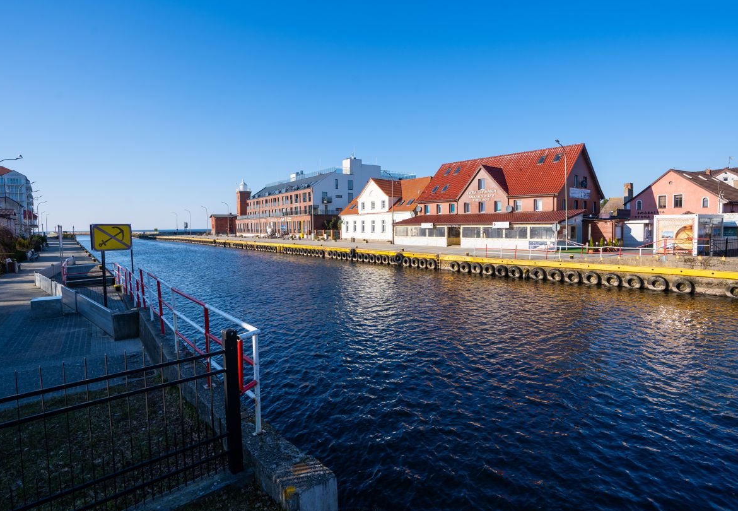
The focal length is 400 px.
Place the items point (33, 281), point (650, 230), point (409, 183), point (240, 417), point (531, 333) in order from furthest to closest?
1. point (409, 183)
2. point (650, 230)
3. point (33, 281)
4. point (531, 333)
5. point (240, 417)

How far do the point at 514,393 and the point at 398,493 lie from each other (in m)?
4.92

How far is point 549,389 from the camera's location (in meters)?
10.9

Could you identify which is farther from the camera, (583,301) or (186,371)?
(583,301)

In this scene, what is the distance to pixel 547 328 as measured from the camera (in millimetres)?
16803

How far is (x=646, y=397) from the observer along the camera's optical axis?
1044 centimetres

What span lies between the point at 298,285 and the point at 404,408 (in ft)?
70.0

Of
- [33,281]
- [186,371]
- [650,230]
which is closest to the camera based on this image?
[186,371]

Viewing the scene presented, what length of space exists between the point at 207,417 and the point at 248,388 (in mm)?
1698

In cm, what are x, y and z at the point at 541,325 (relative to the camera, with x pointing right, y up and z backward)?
(758, -308, -1732)

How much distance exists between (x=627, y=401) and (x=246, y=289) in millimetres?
24502

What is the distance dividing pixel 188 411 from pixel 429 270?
1239 inches

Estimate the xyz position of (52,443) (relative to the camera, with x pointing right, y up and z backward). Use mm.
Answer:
(-4875, -2900, -6421)

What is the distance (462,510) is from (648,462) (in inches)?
163

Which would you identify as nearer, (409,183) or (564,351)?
(564,351)

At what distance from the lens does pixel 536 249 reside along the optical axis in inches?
1433

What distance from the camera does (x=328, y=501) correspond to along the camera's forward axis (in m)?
5.04

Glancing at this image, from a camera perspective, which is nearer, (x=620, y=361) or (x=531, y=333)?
(x=620, y=361)

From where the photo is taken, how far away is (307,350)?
591 inches

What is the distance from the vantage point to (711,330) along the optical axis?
1610cm

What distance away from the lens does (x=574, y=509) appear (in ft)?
21.8

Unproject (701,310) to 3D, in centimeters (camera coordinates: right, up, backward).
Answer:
(1674, -275, -1959)

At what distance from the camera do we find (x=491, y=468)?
7.73m
